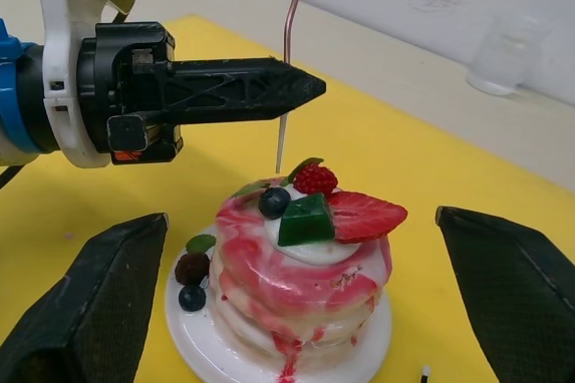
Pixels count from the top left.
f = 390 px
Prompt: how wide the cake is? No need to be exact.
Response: 8 cm

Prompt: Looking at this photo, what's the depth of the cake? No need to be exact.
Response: 16 cm

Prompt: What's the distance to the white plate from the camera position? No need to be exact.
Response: 18 cm

